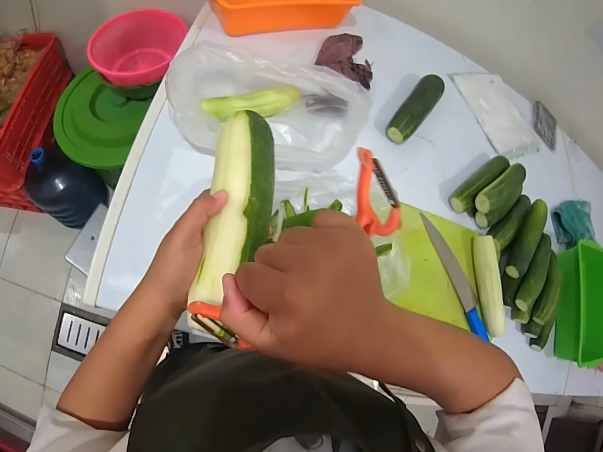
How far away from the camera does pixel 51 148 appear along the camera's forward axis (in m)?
1.073

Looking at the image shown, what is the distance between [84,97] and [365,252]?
110.9cm

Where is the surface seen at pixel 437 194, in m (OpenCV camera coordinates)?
(0.265, -0.067, 0.619)

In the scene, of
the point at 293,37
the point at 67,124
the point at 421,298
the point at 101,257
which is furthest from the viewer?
the point at 67,124

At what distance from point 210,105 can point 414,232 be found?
1.297 feet

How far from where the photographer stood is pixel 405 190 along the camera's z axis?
1.980ft

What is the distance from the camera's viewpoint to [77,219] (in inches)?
47.64

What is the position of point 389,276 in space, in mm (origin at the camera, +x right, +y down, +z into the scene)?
(123, 67, 452)

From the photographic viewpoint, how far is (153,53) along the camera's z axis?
3.197 ft

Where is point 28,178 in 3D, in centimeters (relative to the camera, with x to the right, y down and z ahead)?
(-99.0, -21.7, 94.3)

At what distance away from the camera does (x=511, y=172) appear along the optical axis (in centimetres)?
58.9

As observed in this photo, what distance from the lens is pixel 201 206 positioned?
0.255 meters

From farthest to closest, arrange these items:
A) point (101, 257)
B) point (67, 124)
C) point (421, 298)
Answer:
point (67, 124), point (421, 298), point (101, 257)

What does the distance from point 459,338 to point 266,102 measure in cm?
43.4

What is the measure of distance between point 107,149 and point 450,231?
3.083ft

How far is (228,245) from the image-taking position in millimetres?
256

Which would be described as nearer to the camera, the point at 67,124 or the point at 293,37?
the point at 293,37

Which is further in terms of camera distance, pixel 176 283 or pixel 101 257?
pixel 101 257

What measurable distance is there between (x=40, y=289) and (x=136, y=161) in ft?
4.041

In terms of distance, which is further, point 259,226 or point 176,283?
point 259,226

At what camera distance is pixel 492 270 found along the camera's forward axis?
21.57 inches

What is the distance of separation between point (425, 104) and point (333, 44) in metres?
0.225

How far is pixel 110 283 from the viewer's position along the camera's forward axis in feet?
1.411
